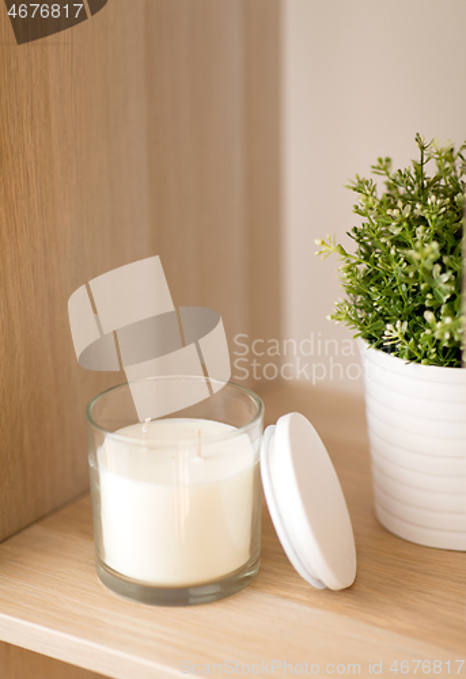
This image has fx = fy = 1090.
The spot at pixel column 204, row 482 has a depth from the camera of 541 millimeters.
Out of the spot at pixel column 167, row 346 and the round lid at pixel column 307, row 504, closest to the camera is the round lid at pixel column 307, row 504.
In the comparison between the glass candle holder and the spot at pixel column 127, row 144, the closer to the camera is the glass candle holder.
